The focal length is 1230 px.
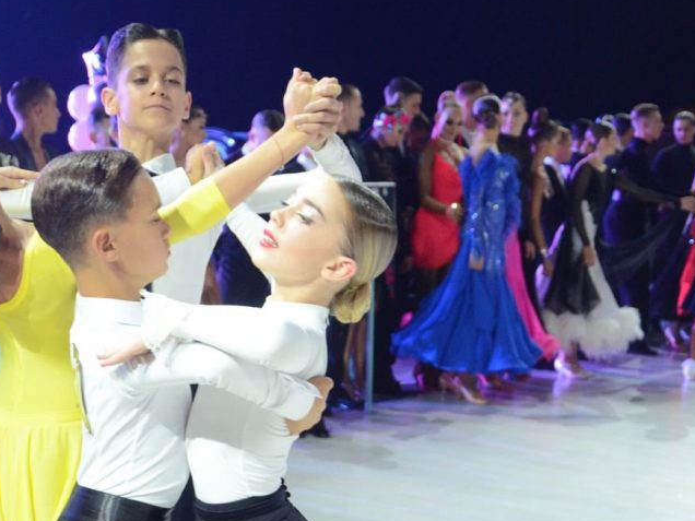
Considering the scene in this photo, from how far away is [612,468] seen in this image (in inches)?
207

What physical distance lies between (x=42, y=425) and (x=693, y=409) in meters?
4.93

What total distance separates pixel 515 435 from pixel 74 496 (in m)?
3.96

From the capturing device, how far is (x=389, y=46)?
1013 cm

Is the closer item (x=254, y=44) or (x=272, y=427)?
(x=272, y=427)

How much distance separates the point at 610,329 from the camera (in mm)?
7257

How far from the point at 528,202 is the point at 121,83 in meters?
4.72

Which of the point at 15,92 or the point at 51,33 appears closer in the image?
the point at 15,92

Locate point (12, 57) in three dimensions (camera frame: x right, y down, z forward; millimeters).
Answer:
(-2116, -1287, 7679)

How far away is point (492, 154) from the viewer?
21.5 feet

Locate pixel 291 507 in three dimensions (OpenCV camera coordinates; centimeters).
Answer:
(-10, 44, 215)

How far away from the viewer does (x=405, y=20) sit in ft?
33.5

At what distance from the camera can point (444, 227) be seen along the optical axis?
6604mm

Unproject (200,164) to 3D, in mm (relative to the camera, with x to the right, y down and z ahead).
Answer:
(-312, -205, 2603)

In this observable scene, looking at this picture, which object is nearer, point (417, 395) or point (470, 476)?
point (470, 476)

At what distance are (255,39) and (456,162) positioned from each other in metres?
2.83

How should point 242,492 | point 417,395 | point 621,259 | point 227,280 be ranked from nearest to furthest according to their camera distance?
point 242,492 < point 227,280 < point 417,395 < point 621,259

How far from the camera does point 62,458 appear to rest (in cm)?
237

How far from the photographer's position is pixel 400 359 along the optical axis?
8.24 metres

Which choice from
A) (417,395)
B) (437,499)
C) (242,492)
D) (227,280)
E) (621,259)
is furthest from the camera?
(621,259)

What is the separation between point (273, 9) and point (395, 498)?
5.32 m

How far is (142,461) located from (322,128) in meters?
0.68

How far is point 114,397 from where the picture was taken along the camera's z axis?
6.70 ft
